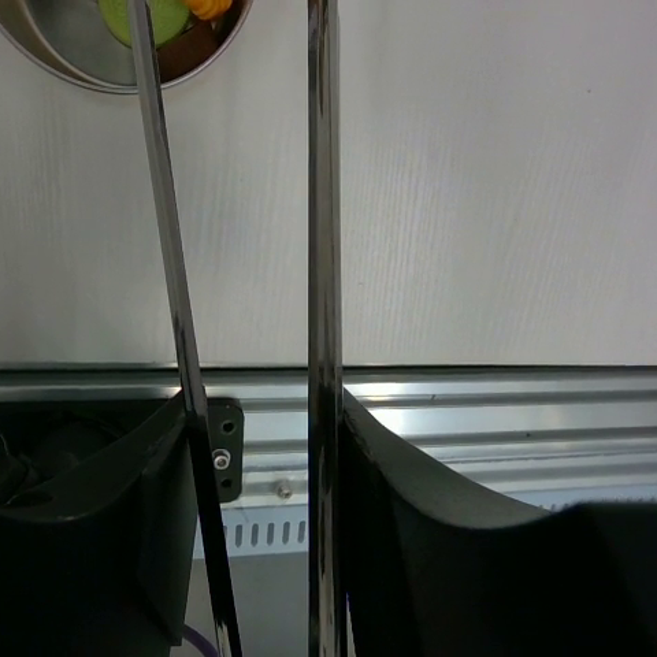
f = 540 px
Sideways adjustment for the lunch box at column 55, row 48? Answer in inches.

4.1 inches left

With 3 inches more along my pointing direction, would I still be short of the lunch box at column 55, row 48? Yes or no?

Yes

